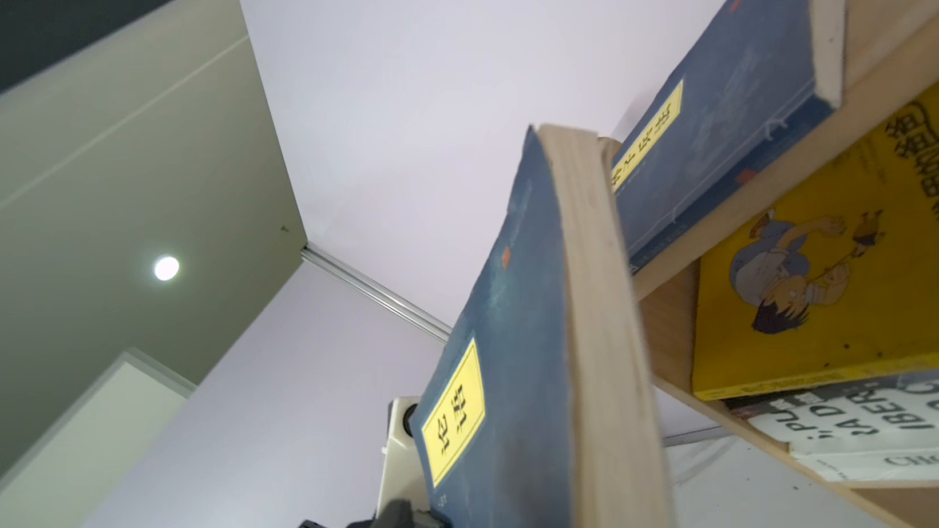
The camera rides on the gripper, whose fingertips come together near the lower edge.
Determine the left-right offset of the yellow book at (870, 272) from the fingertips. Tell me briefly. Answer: Just about 193 mm to the right.
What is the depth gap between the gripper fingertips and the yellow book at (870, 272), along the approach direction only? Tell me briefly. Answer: Something like 112 mm.
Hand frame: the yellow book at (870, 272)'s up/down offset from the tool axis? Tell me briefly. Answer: Jog 11 mm up.
